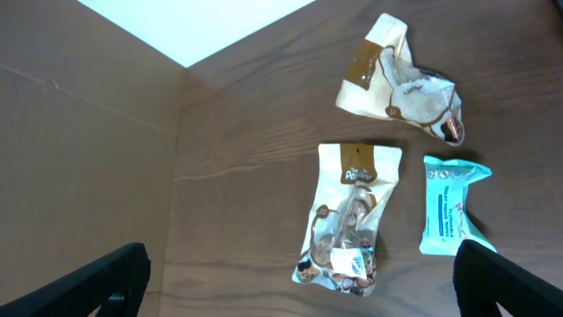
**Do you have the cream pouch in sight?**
yes

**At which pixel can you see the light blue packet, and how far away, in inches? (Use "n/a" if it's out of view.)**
(450, 207), 13.1 in

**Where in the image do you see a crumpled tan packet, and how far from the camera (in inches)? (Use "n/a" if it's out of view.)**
(400, 84), 15.8 in

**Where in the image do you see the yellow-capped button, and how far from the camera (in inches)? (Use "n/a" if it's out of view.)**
n/a

